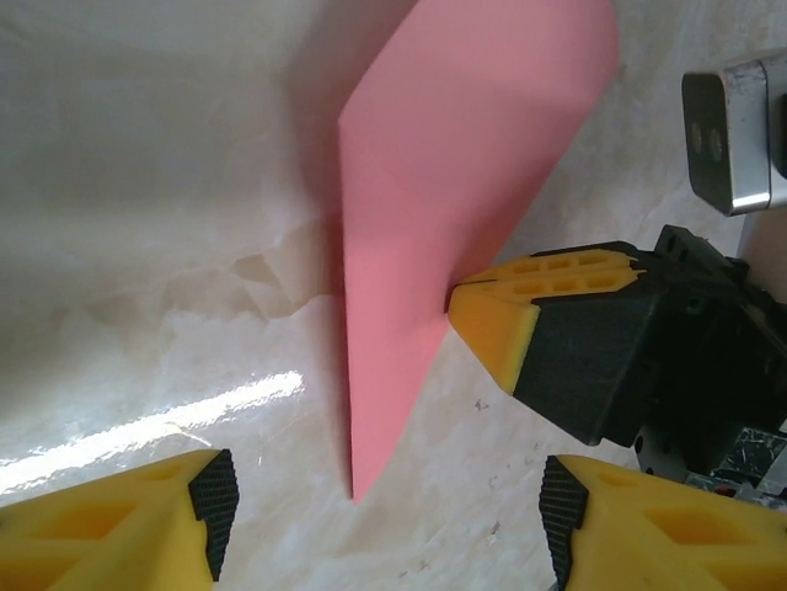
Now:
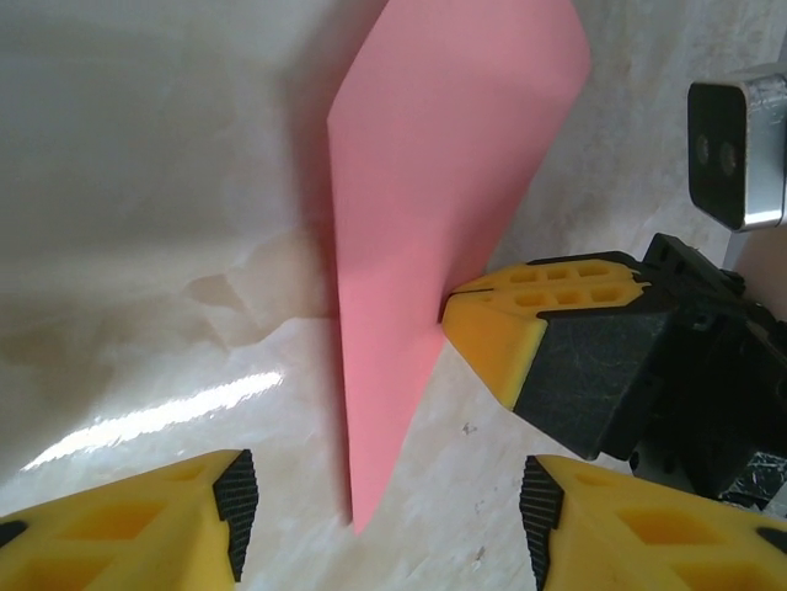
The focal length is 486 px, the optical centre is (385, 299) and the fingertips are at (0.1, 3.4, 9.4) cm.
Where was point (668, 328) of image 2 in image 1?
[658, 311]
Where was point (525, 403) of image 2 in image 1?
[524, 387]
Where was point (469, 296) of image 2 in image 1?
[472, 286]
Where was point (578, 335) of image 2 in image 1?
[571, 320]
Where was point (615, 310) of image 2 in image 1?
[606, 295]
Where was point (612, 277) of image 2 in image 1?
[610, 265]
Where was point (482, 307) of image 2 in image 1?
[483, 296]
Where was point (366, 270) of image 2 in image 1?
[373, 260]
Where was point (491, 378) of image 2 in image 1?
[491, 363]
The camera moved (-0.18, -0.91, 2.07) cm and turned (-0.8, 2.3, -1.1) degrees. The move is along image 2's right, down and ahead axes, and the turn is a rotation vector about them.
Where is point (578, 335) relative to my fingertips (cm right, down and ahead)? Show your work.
In image 1: (571, 320)
Lens distortion: small
Without the rotation = (571, 320) rotated by (0.8, -2.3, 1.1) degrees = (549, 316)
Shift in x = 549 - 578 = -29 px
Pixels from centre = 549 - 385 = 164 px
Depth = (focal length * move right - pixels from centre * move ahead) / shift = (486 * (-0.18) - 164 * 2.07) / (-29) = (-87.48 - 339.48) / (-29) = -426.96 / (-29) = 14.7 cm
Right of the camera = (x - centre x) * depth / focal length = (578 - 385) * 14.7 / 486 = 5.8 cm
Down from the camera = (y - centre y) * depth / focal length = (335 - 299) * 14.7 / 486 = 1.1 cm
Offset = (right, down, depth) - fingertips = (5.8, 1.1, 14.7) - (0.1, 3.4, 9.4) = (5.7, -2.3, 5.3) cm
If I closed now, would that point be between the fingertips? no
